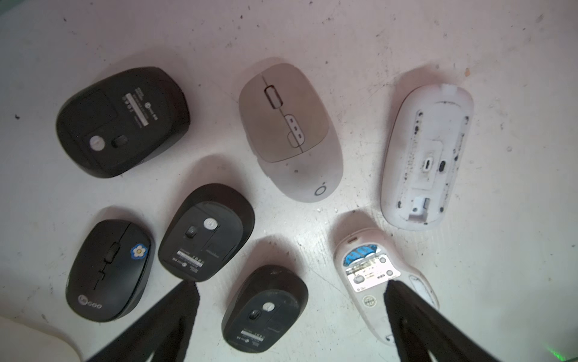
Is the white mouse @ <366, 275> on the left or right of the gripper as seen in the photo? It's right for the white mouse @ <366, 275>.
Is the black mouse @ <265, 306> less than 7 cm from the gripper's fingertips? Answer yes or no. No
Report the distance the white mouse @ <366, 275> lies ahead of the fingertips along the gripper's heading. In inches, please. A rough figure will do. 2 in more.
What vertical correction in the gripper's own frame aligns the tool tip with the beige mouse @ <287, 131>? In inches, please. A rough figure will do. The up/down offset of the beige mouse @ <287, 131> from the tool axis, in gripper coordinates, is 2 in up.
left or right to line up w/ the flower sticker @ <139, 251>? From what I can see, left.
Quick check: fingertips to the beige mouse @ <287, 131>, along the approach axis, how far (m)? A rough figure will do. Around 0.09 m to go.
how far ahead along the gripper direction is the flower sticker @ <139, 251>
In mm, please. I'd say 70 mm.
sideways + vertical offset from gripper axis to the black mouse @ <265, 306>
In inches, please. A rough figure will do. To center the black mouse @ <265, 306> on the tool axis, the gripper moves 1 in left and 3 in down.
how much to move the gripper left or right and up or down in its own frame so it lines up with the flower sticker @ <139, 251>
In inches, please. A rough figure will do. The gripper should go 5 in left and 2 in down.
